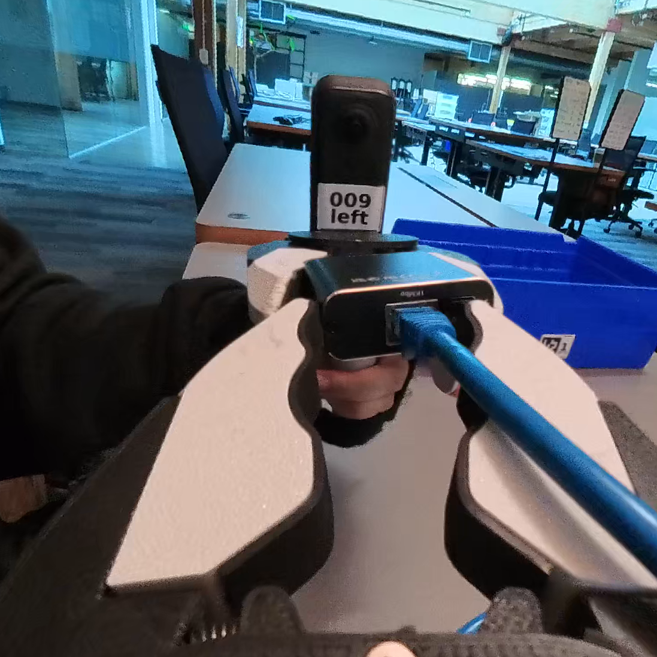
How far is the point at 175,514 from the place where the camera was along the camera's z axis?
0.242 ft

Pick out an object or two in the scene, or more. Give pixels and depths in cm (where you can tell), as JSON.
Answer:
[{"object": "switch", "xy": [354, 323], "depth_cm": 13.3}, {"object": "blue bin", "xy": [562, 298], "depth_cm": 44.7}, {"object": "blue ethernet cord", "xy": [593, 503]}]

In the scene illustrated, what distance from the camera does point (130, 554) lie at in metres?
0.069

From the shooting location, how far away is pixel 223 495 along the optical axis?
0.249 ft

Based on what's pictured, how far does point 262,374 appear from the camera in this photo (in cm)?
10.1

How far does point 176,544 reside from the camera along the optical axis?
0.228 feet
